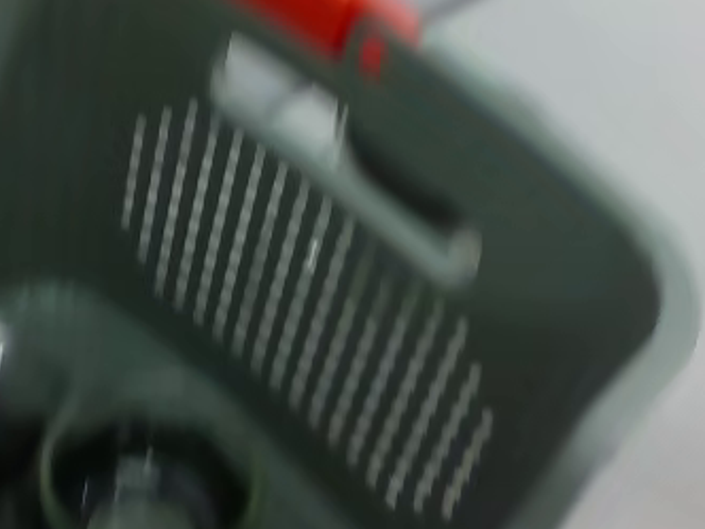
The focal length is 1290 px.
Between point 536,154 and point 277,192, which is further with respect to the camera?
point 277,192

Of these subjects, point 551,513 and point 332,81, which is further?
point 332,81

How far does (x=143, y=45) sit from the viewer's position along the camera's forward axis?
43.8 cm

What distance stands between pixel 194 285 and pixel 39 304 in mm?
74

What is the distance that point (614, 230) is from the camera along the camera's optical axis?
0.348 m

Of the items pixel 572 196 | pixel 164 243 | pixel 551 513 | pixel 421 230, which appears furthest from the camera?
pixel 164 243

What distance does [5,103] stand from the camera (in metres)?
0.448

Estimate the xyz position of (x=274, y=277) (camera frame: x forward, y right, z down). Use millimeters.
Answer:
(459, -27, 5)

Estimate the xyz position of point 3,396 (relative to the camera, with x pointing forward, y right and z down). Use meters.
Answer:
(0.423, -0.116, 0.044)

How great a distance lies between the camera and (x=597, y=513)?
51.8cm

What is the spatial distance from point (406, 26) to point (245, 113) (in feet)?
0.252

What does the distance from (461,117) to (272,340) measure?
13.8 centimetres

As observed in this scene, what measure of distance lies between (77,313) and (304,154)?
0.476 feet

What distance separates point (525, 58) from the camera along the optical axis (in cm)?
70.8

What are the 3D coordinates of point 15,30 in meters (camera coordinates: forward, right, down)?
(0.430, -0.114, -0.080)

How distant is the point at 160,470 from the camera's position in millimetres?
464

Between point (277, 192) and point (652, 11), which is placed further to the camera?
point (652, 11)

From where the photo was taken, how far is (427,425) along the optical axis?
437mm

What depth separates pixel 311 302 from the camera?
0.452 metres

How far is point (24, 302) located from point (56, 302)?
0.013m

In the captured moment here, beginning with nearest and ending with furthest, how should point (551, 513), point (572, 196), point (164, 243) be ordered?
point (551, 513) → point (572, 196) → point (164, 243)

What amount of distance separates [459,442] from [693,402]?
176 mm

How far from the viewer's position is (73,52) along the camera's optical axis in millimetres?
444
